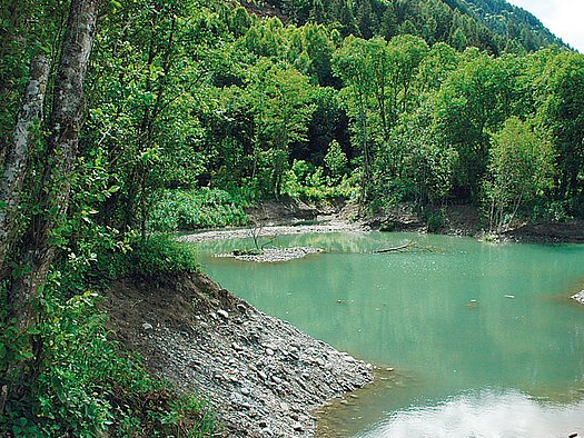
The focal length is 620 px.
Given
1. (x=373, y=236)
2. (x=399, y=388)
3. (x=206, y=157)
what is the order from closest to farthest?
(x=399, y=388), (x=206, y=157), (x=373, y=236)

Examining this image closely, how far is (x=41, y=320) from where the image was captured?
5408 millimetres

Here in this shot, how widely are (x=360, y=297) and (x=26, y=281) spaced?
16.7 m

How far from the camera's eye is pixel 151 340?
934 cm

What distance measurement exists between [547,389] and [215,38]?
9.46m

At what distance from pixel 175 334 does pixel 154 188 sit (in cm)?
307

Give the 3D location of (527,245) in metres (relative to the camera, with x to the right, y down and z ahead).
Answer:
(13.76, 1.53, 36.18)

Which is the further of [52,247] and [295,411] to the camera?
[295,411]

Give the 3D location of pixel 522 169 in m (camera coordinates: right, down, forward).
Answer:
(14.05, -3.01, 37.94)

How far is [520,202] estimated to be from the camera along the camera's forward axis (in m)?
39.4

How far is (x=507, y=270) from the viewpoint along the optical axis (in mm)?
27096

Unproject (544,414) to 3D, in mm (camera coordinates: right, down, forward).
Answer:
(4543, 3514, 11083)

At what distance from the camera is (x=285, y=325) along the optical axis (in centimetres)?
1255

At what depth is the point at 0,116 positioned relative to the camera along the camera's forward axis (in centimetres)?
541

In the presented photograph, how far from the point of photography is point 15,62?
5.60 metres

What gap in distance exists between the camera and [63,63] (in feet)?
17.2

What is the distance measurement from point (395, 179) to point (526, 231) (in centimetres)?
1122

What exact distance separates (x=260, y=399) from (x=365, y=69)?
43.6 metres

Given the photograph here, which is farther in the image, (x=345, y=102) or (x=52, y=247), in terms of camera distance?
(x=345, y=102)

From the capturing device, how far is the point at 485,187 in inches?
1607

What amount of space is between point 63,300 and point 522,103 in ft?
132

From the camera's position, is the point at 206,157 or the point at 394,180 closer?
the point at 206,157

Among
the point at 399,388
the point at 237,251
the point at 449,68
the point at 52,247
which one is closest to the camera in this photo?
the point at 52,247
